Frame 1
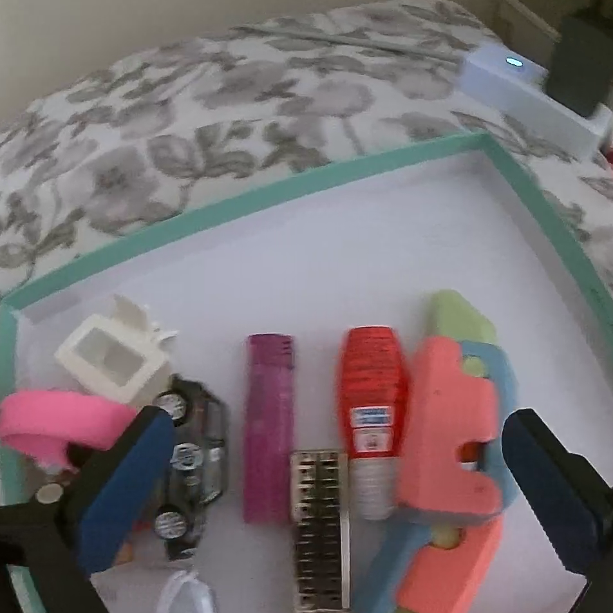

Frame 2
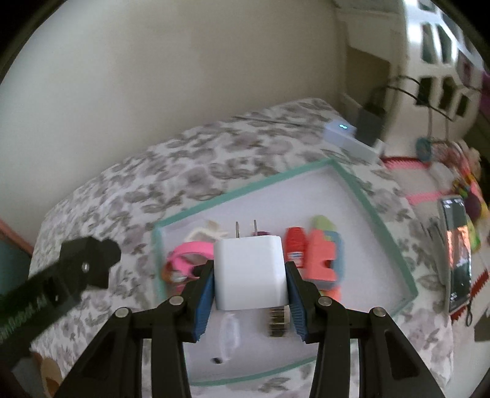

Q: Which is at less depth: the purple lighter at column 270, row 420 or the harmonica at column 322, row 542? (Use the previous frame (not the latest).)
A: harmonica
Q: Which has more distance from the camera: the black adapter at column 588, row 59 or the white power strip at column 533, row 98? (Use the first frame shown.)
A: white power strip
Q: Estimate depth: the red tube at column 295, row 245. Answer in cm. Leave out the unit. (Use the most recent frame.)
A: 21.2
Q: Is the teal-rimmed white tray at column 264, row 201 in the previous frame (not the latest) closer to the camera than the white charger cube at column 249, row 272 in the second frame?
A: No
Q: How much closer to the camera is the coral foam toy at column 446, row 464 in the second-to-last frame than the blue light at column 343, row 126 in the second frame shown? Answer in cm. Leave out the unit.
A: 18.3
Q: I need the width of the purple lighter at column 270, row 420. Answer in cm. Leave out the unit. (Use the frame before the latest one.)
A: 2.0
